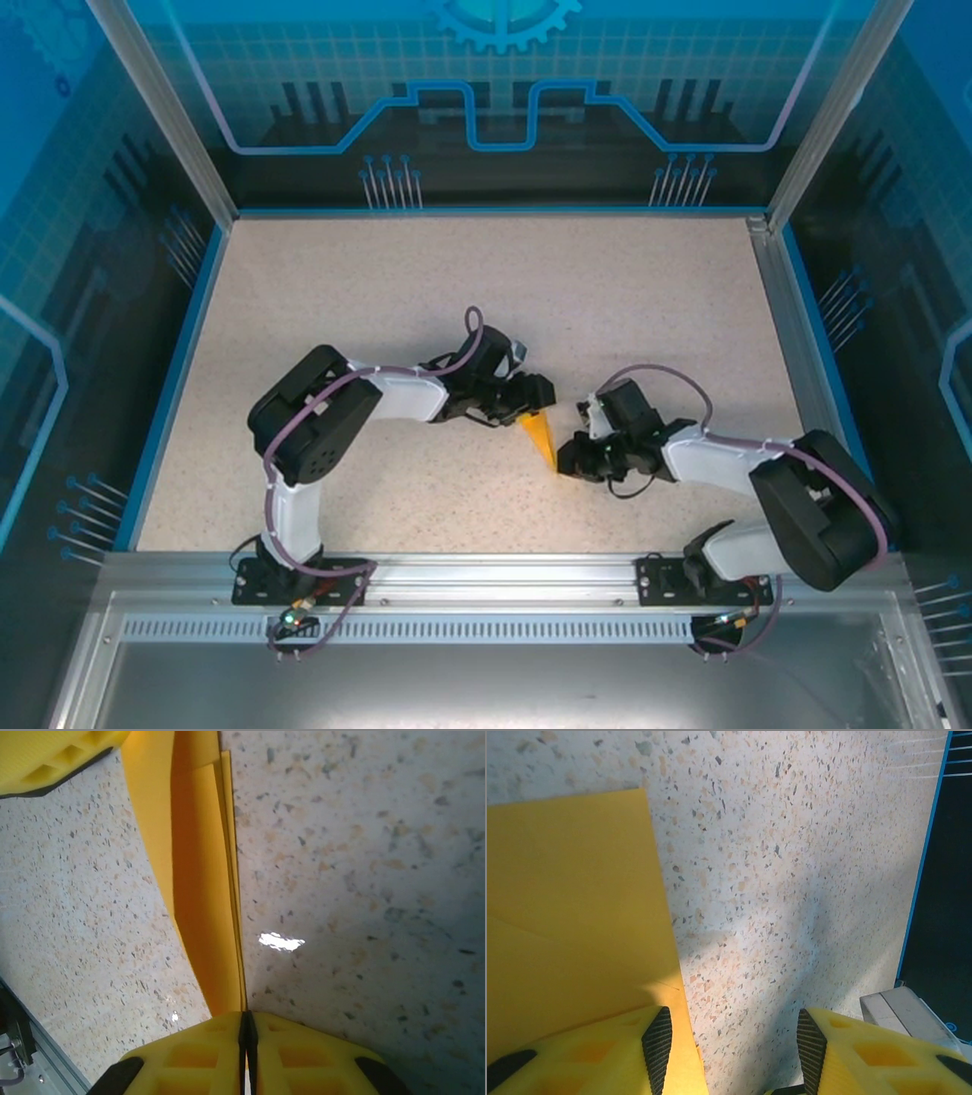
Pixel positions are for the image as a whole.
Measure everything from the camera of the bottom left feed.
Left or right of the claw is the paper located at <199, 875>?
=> left
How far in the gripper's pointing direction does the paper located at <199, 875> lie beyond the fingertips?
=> roughly 16 millimetres
